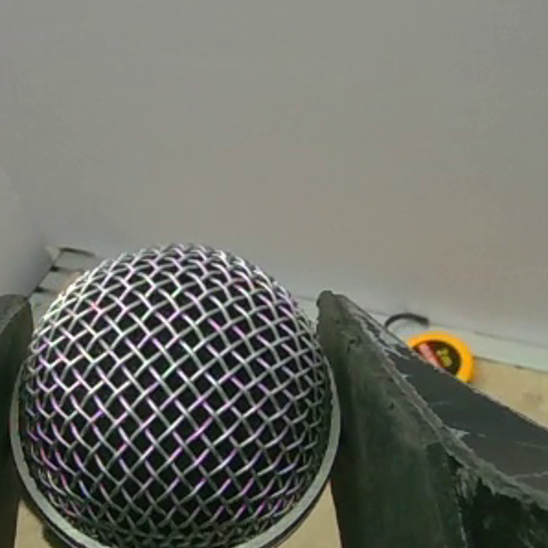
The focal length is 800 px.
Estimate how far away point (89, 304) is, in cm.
12.5
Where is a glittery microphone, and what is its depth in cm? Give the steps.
Position in the image: (177, 390)
Opposite edges: (13, 446), (335, 446)
Size in the image = 335 − 13 = 322 px
Real size ≈ 5.0 cm
Depth = focal length × real size ÷ size in the image = 800 × 5.0 ÷ 322 = 12.4 cm
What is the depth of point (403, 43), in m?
0.482
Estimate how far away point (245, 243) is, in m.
0.706
